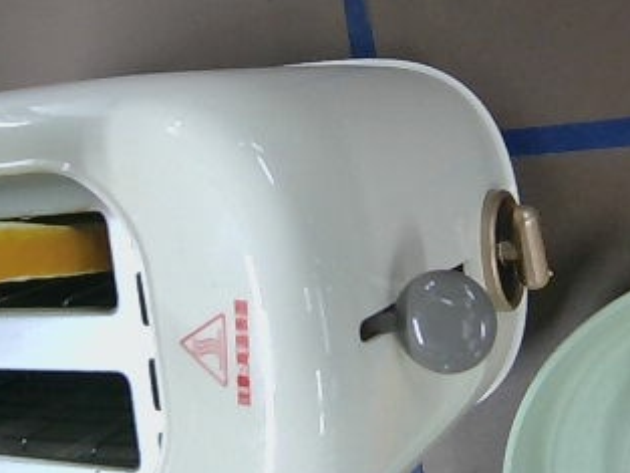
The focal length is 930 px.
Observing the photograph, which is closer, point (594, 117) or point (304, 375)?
point (304, 375)

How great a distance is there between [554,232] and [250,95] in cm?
16.4

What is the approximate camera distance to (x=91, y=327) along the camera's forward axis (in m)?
0.23

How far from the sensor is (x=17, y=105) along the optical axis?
23.2cm

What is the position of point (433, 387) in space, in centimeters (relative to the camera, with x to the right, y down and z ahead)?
(3.1, 4.0, 25.1)

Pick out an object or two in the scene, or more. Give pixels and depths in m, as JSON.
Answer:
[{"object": "toaster", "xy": [230, 308], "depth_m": 0.210}]

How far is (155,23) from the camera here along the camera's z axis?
0.40 m

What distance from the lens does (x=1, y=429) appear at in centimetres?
28.3

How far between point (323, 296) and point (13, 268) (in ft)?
0.25

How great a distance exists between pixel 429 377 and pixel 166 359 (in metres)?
0.07

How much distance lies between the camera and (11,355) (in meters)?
0.25

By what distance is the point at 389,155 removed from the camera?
0.827 feet

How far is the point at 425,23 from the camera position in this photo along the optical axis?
0.35 metres

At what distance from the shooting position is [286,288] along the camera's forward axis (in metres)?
0.21

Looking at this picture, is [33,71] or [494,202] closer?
[494,202]

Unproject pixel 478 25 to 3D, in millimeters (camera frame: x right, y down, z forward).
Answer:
(59, -77, 338)

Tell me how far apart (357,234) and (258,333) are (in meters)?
0.04
